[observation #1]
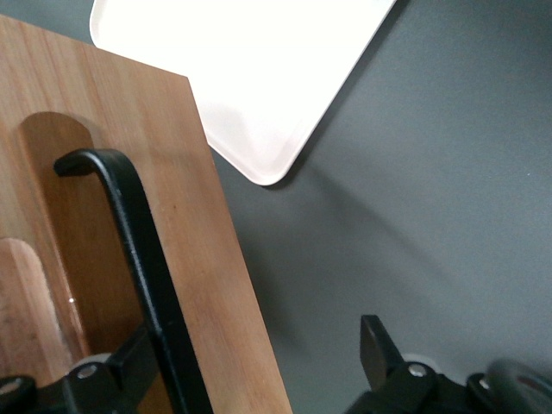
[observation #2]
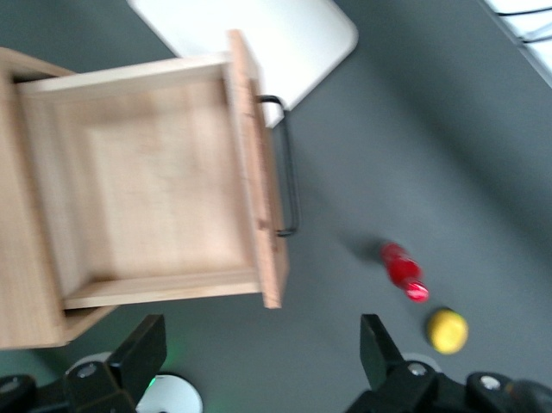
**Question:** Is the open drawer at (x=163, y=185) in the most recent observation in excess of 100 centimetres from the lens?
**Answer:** no

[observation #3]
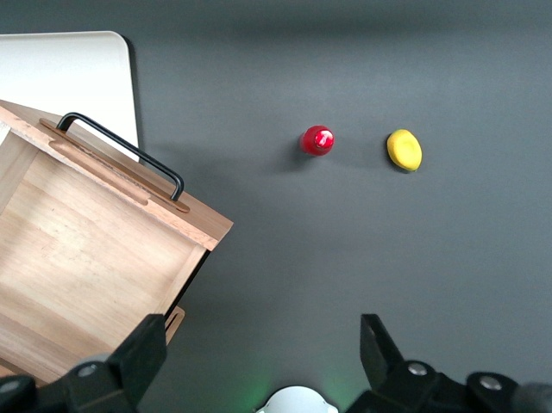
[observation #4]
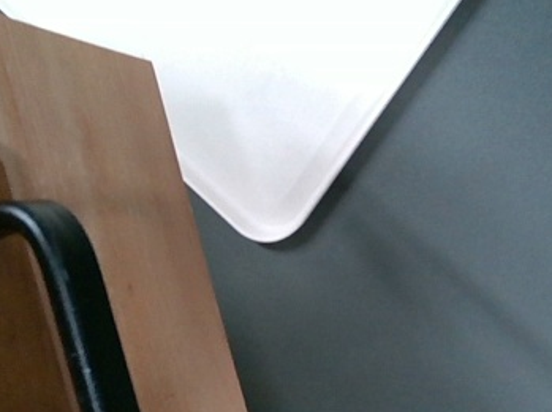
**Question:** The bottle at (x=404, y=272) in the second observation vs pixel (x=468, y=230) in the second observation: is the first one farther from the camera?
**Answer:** no

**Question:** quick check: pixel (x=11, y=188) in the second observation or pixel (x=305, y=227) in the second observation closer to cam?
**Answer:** pixel (x=11, y=188) in the second observation

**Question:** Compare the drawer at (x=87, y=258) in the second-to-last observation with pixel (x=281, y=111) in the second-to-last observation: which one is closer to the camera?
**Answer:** the drawer at (x=87, y=258) in the second-to-last observation

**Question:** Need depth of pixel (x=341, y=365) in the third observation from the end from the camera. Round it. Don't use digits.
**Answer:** seventy centimetres

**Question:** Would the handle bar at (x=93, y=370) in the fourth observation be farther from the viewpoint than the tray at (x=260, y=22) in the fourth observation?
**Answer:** no

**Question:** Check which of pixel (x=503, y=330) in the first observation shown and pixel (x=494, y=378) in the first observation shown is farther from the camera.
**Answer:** pixel (x=503, y=330) in the first observation shown

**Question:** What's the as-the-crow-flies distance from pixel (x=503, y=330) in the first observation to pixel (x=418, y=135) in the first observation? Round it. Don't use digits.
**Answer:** twenty centimetres

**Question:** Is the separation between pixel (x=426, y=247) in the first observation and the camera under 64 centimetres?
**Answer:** yes

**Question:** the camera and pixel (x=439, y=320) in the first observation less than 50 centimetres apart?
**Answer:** yes

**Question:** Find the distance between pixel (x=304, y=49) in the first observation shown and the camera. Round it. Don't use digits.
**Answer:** thirty-five centimetres

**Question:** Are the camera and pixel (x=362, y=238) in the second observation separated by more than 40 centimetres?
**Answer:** yes

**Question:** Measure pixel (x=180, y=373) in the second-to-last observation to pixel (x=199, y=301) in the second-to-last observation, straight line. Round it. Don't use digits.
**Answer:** eighteen centimetres

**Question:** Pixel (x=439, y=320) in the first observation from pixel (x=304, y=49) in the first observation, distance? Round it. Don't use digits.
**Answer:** thirty-one centimetres

